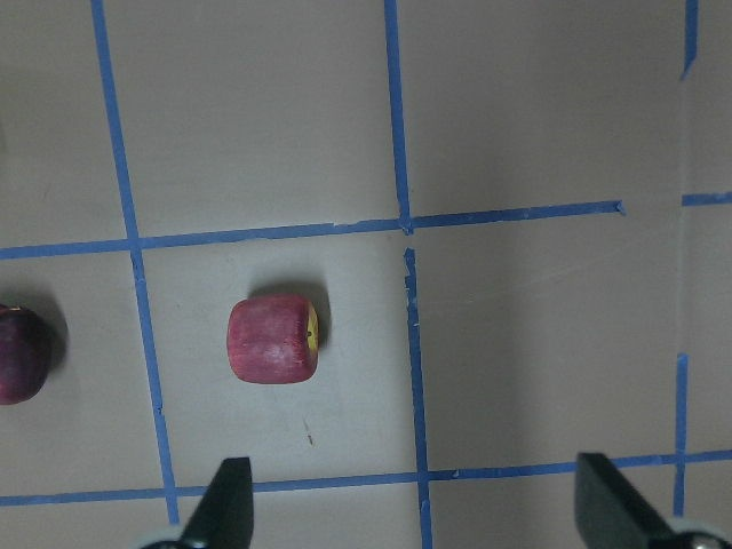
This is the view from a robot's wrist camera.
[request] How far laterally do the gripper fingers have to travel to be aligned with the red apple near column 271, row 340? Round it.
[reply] 0.09 metres left
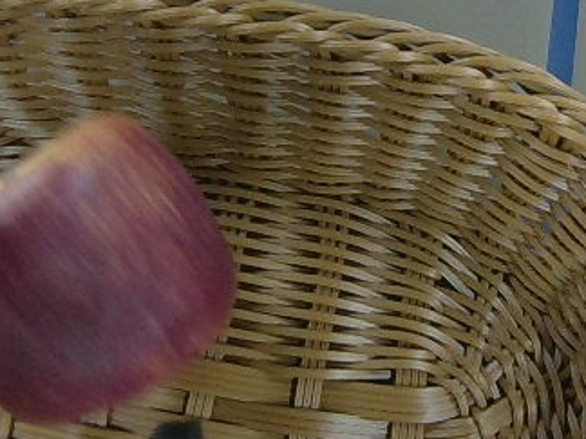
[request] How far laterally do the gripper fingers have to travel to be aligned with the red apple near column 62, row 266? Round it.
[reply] 0.10 metres left
